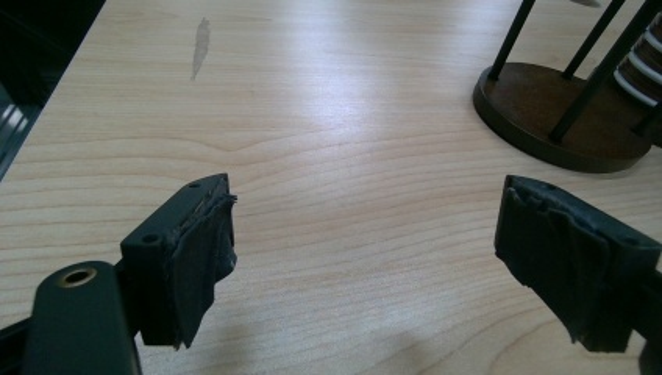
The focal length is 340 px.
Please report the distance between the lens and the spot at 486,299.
5.1 in

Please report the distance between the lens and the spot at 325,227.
5.7 in

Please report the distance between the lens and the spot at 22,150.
6.0 in

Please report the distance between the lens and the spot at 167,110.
7.2 in

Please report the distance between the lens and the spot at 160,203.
5.6 in

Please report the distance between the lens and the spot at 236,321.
4.5 in

